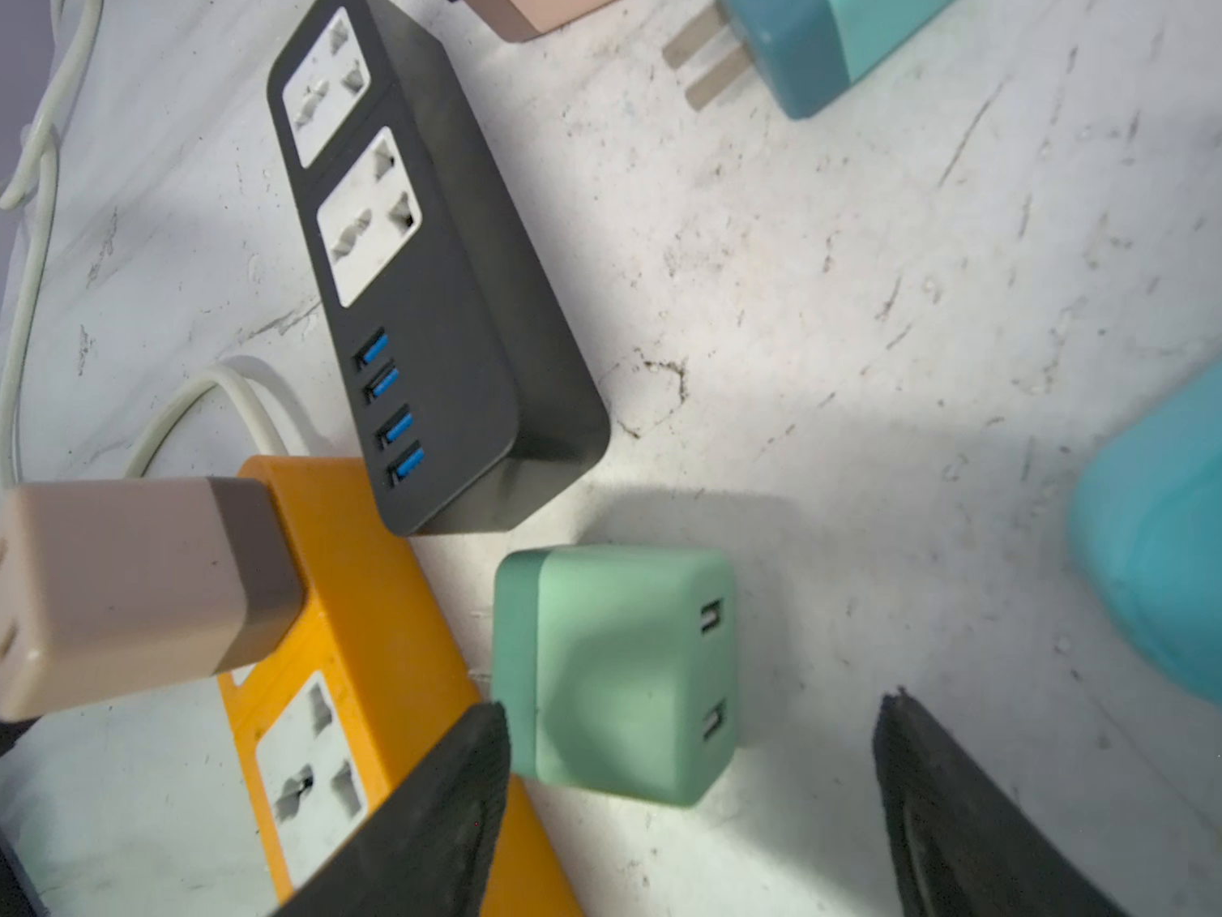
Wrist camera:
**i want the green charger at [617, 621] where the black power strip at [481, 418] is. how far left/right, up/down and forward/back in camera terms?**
left by 30 mm, up by 35 mm, forward by 14 mm

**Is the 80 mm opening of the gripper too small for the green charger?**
no

